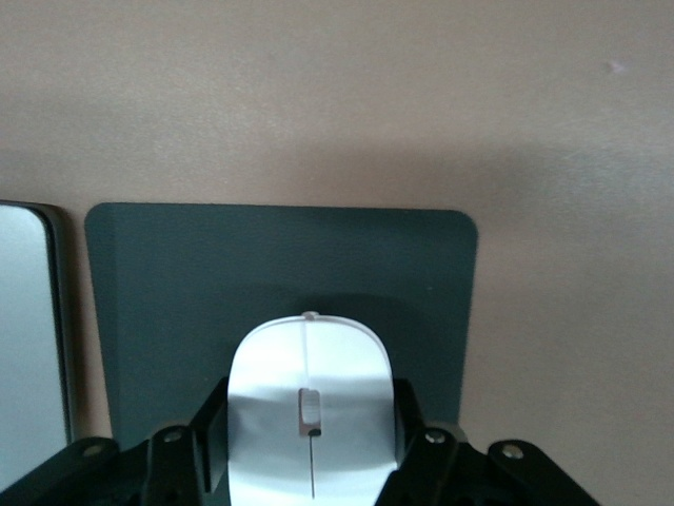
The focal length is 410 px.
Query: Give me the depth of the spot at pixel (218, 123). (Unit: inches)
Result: 6.2 inches.
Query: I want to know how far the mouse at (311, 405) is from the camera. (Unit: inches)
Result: 5.1 inches.
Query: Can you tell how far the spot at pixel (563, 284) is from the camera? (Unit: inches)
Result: 6.7 inches.
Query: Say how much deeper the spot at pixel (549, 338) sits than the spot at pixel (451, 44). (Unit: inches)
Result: 1.0 inches.
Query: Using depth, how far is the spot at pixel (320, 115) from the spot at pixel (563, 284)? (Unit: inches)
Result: 4.8 inches.
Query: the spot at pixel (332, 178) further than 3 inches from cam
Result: Yes.
